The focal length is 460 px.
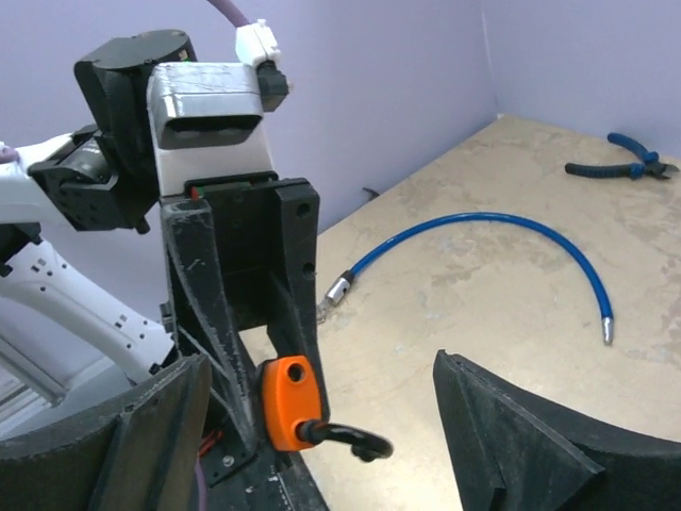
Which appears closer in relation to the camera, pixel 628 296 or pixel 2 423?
pixel 628 296

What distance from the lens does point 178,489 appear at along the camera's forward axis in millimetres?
107

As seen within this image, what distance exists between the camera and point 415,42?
0.860 metres

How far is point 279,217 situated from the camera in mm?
233

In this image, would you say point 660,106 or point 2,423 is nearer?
point 660,106

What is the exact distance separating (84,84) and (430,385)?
479 mm

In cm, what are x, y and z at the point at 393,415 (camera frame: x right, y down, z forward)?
(6.3, 19.4, 55.9)

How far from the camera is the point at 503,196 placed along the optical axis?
2.580 ft

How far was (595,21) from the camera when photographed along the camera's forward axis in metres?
0.716

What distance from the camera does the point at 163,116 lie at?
18.8cm

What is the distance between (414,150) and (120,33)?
1.869ft

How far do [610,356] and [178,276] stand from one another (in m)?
0.488

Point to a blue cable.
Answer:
(508,218)

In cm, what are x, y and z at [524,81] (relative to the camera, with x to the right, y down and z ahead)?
(35.7, -33.9, 90.8)

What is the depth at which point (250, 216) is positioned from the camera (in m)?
0.238

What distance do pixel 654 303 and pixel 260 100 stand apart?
1.793 feet

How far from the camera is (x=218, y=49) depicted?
2.332ft

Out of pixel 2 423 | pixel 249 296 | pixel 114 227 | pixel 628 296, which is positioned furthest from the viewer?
pixel 2 423
